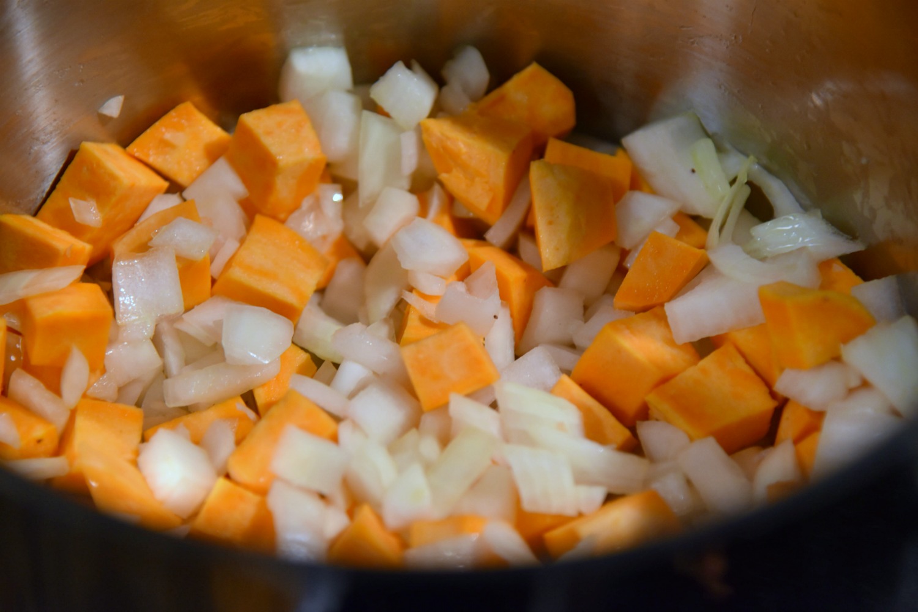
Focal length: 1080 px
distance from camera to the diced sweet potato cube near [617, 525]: 18.6 centimeters
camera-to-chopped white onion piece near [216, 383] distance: 22.0 centimeters
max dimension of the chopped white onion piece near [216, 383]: 2.4 centimeters
